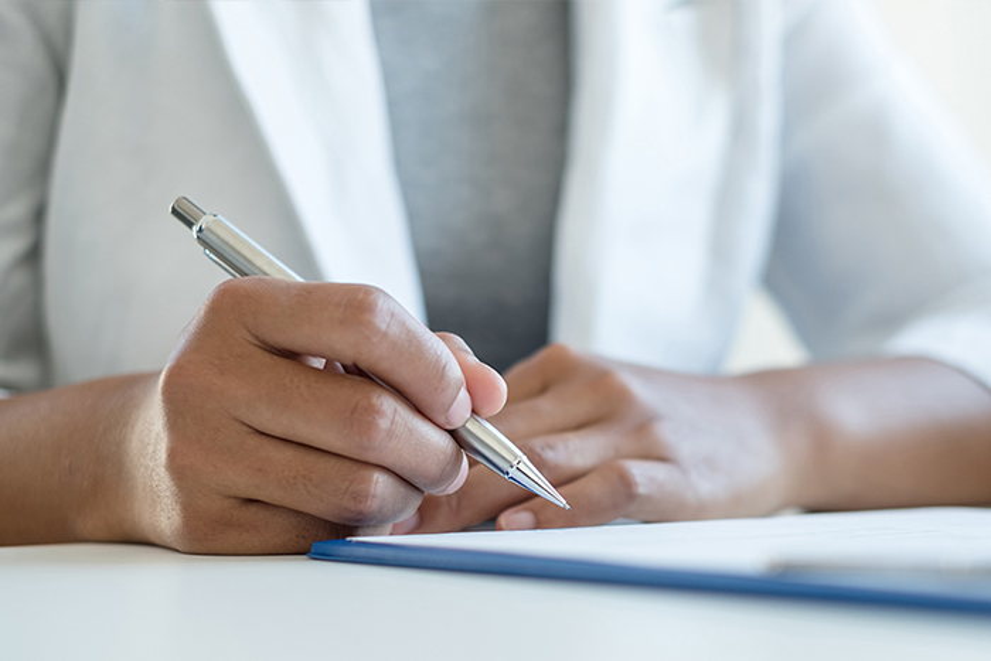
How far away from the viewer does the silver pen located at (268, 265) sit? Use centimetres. 28.4cm
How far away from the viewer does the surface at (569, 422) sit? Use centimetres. 35.2cm
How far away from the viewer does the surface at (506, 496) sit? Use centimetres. 31.7cm
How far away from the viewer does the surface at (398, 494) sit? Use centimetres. 27.2cm
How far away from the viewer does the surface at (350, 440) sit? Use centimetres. 25.8cm
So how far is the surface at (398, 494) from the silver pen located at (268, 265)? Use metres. 0.070m
